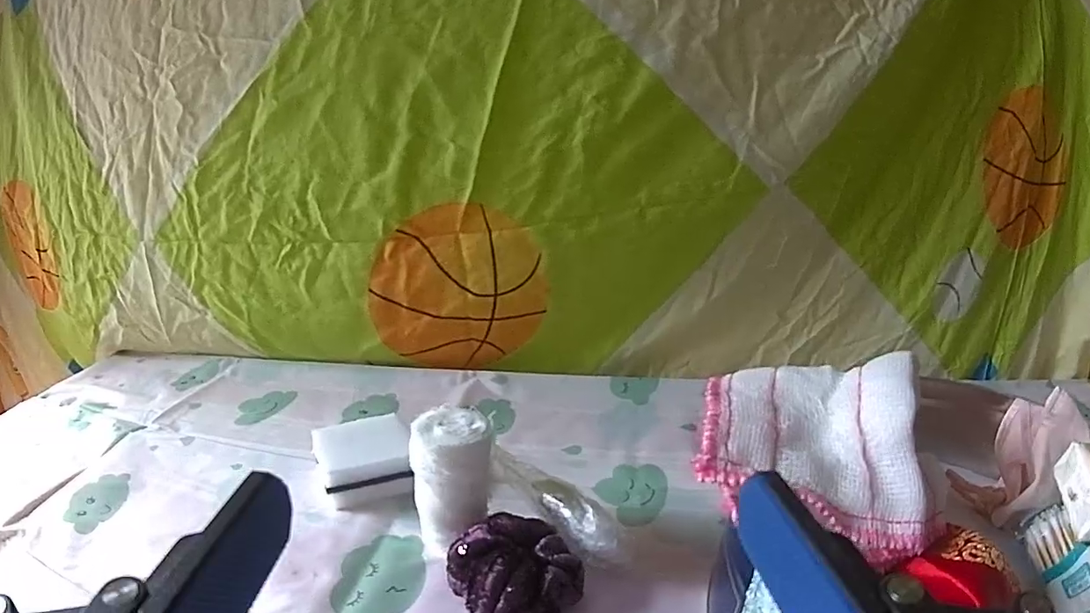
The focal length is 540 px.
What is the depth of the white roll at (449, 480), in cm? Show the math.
Physical size ≈ 3.4 cm
Edge pixels: (414, 480), (489, 480)
Size in the image = 489 - 414 = 75 px
Depth = focal length * physical size / size in the image = 540 * 3.4 / 75 = 24.5 cm
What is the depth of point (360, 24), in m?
0.357
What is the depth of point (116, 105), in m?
0.398
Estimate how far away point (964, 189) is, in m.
0.347
